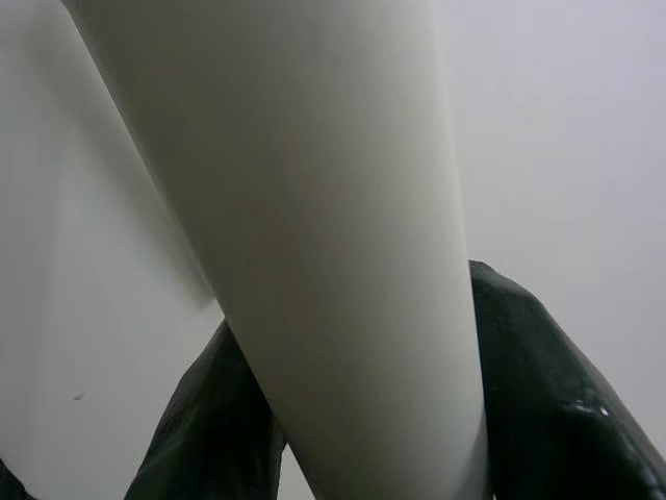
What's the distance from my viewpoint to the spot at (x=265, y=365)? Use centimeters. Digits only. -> 6.0
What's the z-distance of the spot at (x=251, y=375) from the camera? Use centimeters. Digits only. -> 6.2
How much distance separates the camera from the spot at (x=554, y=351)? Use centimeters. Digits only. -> 5.9
